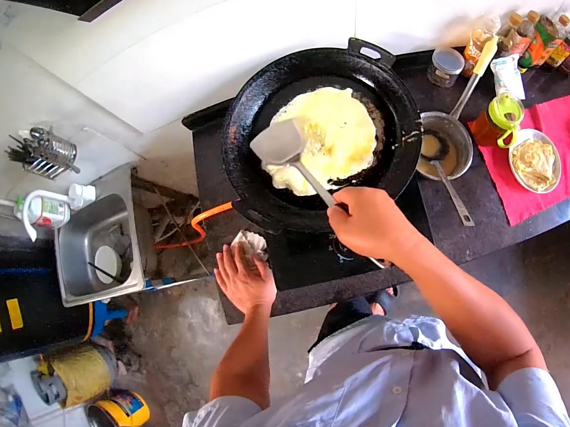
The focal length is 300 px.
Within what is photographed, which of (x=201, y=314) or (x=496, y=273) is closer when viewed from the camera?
(x=496, y=273)

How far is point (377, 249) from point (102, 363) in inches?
69.77

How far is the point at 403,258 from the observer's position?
1.078 feet

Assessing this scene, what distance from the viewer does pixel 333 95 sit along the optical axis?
56.0cm

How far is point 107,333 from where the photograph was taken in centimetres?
155.8

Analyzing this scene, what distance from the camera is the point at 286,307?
0.657 meters

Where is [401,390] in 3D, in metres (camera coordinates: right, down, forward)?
(0.125, 0.209, 0.283)

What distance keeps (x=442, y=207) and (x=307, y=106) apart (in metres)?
0.379

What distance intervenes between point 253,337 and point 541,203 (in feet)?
2.440

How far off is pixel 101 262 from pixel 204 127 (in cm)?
65.6

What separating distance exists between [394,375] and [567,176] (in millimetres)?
728

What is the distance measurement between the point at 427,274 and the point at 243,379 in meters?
0.309

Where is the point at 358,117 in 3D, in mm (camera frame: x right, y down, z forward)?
(136, -186, 539)

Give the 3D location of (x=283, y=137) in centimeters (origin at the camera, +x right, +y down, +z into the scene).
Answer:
(-0.5, -14.3, 55.3)

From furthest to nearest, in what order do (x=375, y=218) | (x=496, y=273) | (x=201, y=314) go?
(x=201, y=314), (x=496, y=273), (x=375, y=218)

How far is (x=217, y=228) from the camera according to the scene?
0.741 meters

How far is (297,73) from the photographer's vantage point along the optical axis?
566 mm

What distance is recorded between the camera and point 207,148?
76.0 cm

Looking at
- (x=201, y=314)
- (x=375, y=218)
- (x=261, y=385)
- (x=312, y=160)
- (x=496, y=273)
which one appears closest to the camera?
(x=375, y=218)

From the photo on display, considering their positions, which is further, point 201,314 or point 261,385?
point 201,314

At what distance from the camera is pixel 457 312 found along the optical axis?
30.8 cm

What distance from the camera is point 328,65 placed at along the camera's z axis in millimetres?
552
